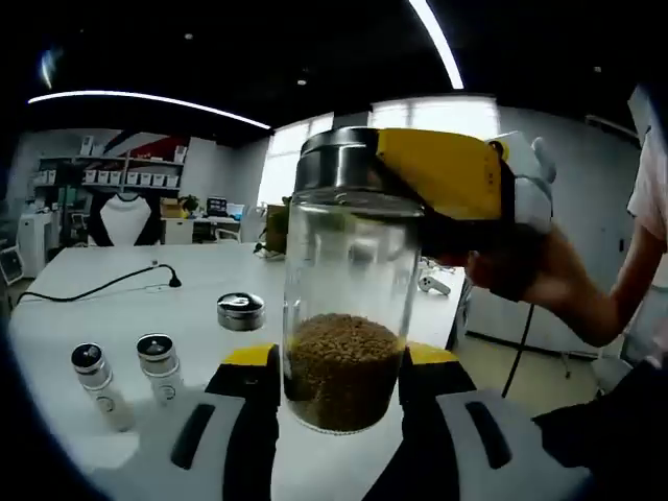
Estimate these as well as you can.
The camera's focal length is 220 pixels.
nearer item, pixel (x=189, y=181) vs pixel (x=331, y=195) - Pixel (x=331, y=195).
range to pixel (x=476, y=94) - 1680 millimetres.
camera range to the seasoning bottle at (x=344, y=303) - 74 millimetres.
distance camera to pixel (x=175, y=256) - 717 millimetres.
